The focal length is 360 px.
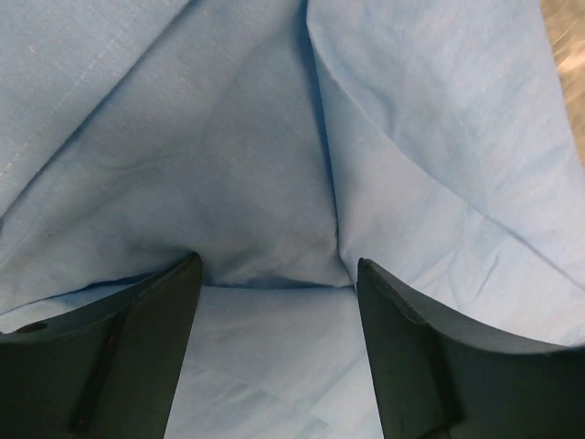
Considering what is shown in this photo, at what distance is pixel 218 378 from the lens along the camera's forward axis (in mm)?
165

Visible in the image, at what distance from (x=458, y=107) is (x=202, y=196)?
0.395ft

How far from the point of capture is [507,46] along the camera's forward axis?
159 millimetres

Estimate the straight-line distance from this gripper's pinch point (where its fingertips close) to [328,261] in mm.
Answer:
27

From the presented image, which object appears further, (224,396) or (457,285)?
(457,285)

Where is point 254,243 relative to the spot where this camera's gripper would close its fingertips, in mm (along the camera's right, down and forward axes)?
(-9, -9, -5)

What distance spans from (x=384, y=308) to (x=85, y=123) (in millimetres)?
106

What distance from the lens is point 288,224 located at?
14.7 centimetres

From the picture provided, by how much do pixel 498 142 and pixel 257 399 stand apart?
0.178 meters

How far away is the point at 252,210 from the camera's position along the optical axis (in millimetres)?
139

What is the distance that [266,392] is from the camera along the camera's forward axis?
18.1 centimetres

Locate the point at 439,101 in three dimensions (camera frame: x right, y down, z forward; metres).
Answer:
(0.065, -0.053, 0.156)

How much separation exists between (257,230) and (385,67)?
0.081 m

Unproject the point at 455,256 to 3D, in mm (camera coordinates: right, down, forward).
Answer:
(92, 19, 199)

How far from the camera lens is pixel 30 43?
9.4 centimetres

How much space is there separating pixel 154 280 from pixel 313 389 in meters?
0.122

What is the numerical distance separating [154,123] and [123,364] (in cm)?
7.1

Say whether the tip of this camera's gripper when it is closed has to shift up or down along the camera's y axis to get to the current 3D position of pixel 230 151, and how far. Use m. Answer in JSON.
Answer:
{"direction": "up", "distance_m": 0.043}

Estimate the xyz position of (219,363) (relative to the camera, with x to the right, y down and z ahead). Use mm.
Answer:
(-32, 64, 162)

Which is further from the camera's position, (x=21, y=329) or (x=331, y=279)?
(x=331, y=279)

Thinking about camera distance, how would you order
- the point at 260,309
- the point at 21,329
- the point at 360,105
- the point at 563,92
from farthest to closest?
the point at 563,92 → the point at 260,309 → the point at 360,105 → the point at 21,329

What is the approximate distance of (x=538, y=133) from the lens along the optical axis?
0.615 feet

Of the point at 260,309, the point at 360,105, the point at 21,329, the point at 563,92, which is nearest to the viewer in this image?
the point at 21,329

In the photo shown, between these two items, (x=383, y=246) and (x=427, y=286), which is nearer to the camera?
(x=383, y=246)

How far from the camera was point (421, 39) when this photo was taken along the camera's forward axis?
0.140 meters

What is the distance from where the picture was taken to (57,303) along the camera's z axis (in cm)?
12.5

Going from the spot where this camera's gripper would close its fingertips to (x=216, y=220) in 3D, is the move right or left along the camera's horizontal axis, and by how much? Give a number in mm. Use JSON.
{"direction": "left", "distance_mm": 22}
